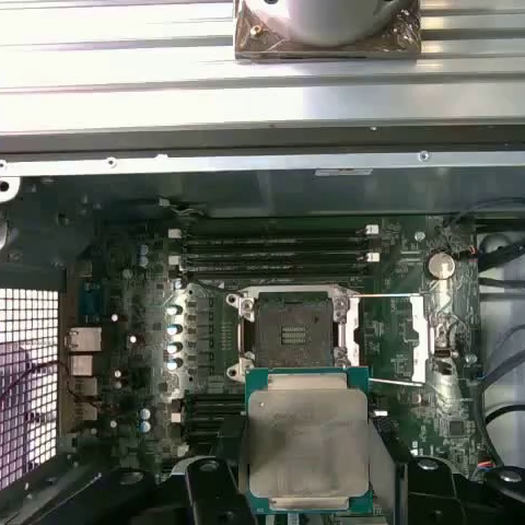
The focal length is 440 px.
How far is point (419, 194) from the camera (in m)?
0.281
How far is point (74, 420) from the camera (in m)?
0.314
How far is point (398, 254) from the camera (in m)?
0.335
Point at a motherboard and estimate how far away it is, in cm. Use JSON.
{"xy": [196, 301], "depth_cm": 33.0}
